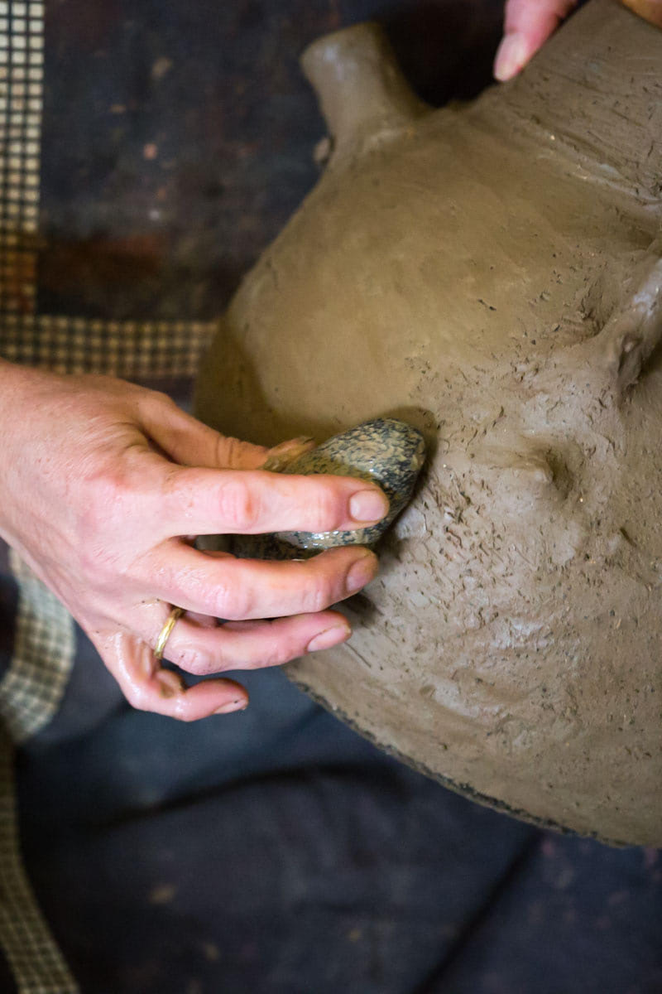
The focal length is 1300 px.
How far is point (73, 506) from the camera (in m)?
0.449
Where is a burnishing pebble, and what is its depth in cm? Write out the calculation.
Pixel: (362, 461)
Edges: (242, 557), (419, 431)
Size in pixels = √((419 - 242)² + (557 - 431)²) = 217 px
Actual size ≈ 7.3 cm
Distance from the camera = focal length × actual size / size in pixels = 1300 × 7.3 / 217 = 43.7 cm
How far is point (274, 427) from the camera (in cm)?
48.9
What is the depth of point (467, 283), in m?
0.452
